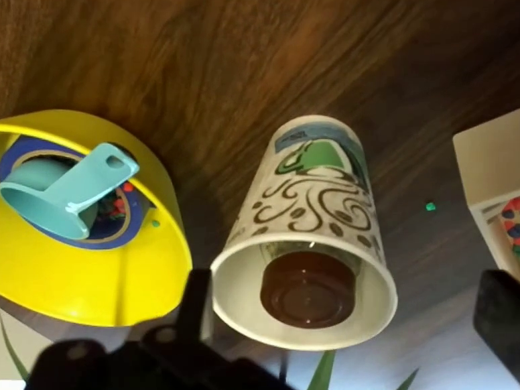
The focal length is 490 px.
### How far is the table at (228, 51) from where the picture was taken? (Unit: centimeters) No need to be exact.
27 cm.

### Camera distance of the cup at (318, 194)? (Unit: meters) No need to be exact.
0.23 m.

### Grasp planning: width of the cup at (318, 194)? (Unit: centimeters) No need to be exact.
8 cm.

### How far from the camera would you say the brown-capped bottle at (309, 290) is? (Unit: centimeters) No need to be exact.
22 cm.

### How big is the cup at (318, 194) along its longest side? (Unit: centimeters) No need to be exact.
12 cm.

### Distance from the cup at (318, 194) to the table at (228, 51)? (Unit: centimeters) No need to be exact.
10 cm.

